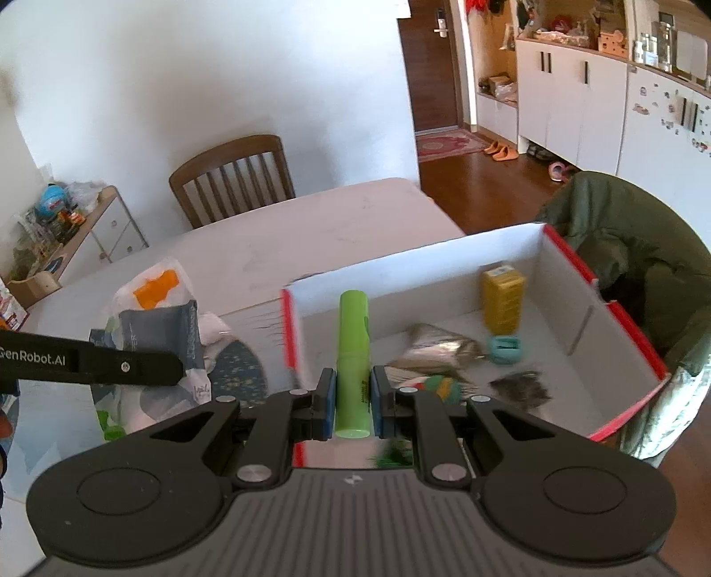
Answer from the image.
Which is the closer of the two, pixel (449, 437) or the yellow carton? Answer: pixel (449, 437)
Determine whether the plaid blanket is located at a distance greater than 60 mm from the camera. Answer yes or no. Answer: not in this picture
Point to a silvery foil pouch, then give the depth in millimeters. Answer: (438, 351), 296 mm
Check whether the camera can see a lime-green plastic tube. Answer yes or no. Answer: yes
